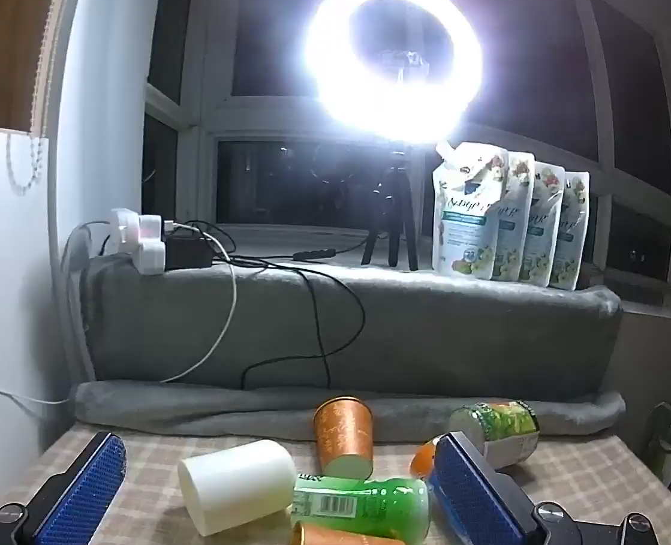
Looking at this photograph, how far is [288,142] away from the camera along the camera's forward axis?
116.7 cm

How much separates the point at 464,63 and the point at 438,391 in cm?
49.7

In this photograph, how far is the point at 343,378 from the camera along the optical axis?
17.94 inches

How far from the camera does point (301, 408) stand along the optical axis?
0.428 m

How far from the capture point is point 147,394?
0.397m

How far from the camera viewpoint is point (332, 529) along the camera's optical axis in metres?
0.220

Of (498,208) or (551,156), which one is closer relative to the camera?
(498,208)

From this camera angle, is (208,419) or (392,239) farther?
(392,239)

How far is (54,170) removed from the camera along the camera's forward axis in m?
0.387

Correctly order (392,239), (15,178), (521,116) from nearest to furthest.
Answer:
(15,178), (392,239), (521,116)

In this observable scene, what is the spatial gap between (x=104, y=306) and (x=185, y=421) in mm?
188

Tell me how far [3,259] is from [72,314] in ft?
0.440

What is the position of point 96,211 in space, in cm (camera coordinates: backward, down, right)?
(-51.4, -11.6, -38.6)

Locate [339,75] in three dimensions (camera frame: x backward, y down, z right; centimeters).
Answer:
(-48.0, -28.5, 1.5)

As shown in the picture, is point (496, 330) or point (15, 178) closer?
point (15, 178)

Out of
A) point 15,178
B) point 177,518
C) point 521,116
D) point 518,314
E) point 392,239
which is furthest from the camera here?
point 521,116

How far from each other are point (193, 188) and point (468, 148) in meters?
0.849

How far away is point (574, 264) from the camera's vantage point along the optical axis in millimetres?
585

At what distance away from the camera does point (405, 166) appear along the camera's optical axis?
534 mm

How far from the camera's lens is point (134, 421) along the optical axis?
0.377m

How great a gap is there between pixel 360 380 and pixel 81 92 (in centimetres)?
59.4

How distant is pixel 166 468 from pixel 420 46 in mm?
721

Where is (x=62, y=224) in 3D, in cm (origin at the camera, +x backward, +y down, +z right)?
(-41.7, -8.4, -37.9)
